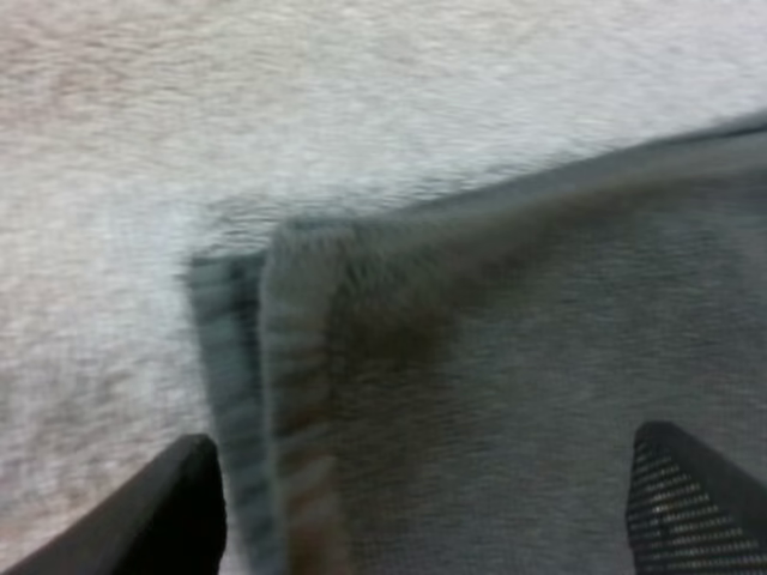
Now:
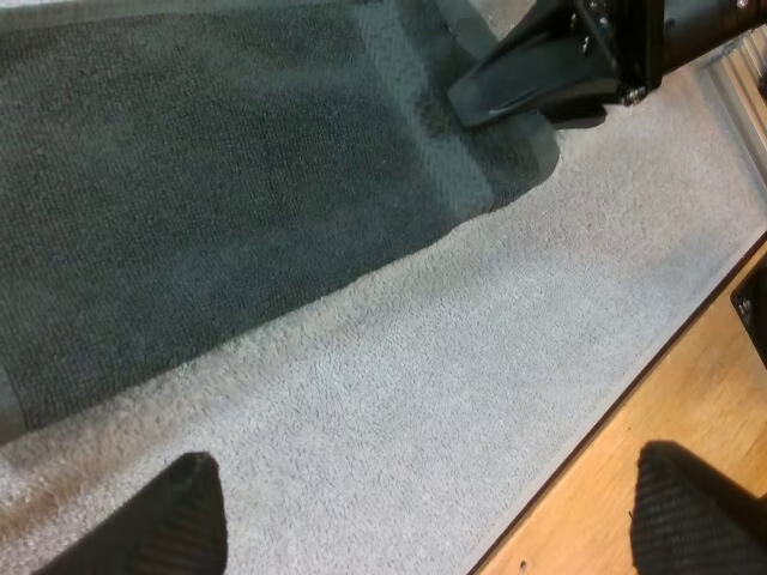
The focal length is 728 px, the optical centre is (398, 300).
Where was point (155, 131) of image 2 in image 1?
[646, 351]
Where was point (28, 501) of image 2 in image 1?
out of view
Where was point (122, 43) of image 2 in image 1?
[627, 205]
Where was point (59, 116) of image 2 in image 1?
[527, 327]
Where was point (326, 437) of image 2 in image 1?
out of view
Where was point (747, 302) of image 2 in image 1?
out of view
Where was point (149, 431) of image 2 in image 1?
out of view
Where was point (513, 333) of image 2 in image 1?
out of view
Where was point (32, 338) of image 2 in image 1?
out of view
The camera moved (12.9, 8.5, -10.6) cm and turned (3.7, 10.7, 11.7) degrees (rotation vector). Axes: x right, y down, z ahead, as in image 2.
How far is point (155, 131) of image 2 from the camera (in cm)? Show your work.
Same point in image 1: (646, 351)
Lens distortion: small
With the camera's turn undone = (646, 351) rotated by (-3.7, -10.7, -11.7) degrees = (513, 359)
Disparity in x = 513 − 155 = 358 px
Pixels from centre = 513 − 398 = 115 px
Depth = (focal length × move right − pixels from centre × move ahead) ÷ disparity = (728 × 12.9 − 115 × (-10.6)) ÷ 358 = (9391.2 − (-1219)) ÷ 358 = 10610.2 ÷ 358 = 29.6 cm
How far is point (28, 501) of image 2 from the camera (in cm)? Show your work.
Same point in image 1: out of view, so can't triangulate
Estimated depth ≈ 25.5 cm
